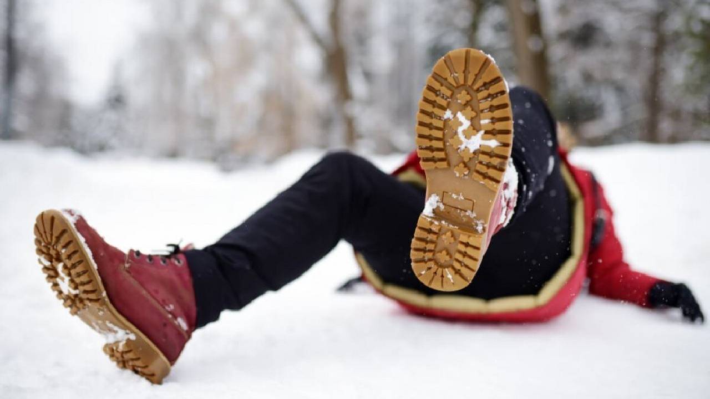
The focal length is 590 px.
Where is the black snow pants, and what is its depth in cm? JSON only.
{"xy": [390, 226], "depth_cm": 117.5}
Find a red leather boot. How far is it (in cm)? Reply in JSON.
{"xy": [119, 293], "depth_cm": 93.2}
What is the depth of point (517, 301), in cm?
121.3
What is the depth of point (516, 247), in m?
1.17
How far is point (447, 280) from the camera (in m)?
0.95
